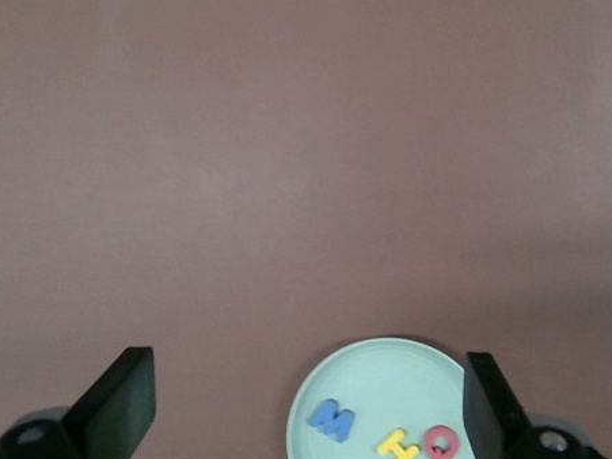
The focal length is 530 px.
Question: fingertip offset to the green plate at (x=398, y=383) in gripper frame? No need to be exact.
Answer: Should be 64 mm to the right, 173 mm down and 347 mm forward.

